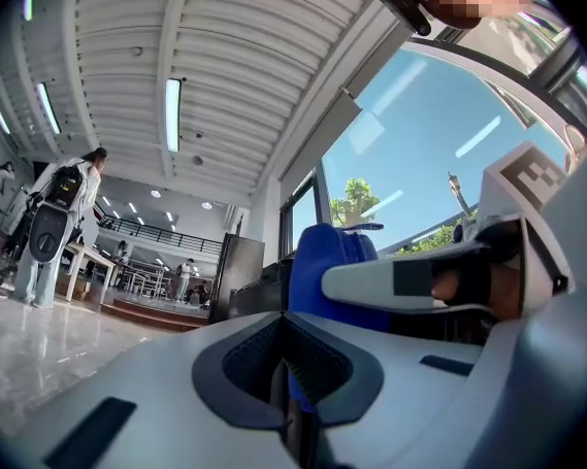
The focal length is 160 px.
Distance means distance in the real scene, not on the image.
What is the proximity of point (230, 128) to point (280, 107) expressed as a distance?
0.914 metres

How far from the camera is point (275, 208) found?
2.575 m

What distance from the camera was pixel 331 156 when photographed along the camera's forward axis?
1863 mm

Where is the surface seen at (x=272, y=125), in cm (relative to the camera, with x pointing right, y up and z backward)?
(-31.8, 182.6, -227.1)

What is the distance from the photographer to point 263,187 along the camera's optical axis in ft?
10.077

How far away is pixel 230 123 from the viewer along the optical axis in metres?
2.161

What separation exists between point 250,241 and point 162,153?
2.799 meters

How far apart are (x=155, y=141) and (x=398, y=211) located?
406.3 cm

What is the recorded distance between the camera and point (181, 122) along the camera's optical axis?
196.6cm

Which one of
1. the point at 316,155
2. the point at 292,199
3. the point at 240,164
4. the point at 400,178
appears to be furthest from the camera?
the point at 240,164

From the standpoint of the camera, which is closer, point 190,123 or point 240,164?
point 190,123

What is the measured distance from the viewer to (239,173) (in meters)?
3.195

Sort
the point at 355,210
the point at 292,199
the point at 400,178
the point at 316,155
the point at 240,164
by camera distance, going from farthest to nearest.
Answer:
the point at 240,164 > the point at 292,199 > the point at 316,155 > the point at 355,210 > the point at 400,178

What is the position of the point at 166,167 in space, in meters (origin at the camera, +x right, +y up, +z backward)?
(-2.714, 1.477, -2.603)

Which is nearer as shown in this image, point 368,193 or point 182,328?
point 368,193

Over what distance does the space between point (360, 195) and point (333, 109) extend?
1.242 metres

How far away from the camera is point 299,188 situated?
213.5 centimetres

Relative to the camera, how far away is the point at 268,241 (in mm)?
2257

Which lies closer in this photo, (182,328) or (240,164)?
(182,328)

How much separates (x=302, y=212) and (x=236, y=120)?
6.232 ft

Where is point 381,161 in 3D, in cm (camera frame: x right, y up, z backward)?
(79.1, 65.3, -123.7)

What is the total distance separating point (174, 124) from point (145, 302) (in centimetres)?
310.0

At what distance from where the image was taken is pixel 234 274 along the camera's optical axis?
1.303 m
